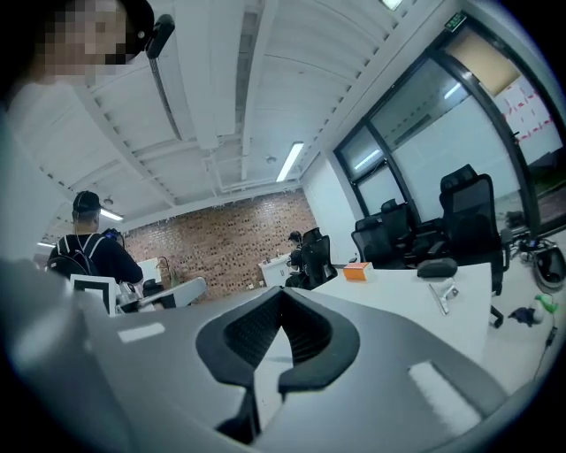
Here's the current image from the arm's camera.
Where along the depth axis is the surface at [294, 102], counting from the camera in metres?
=> About 1.55 m
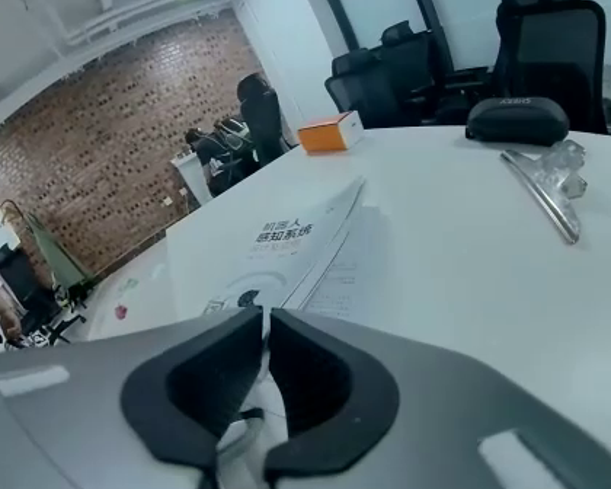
Where along the depth axis is the surface at [149, 134], counting from the camera in metres?
=> About 1.97 m
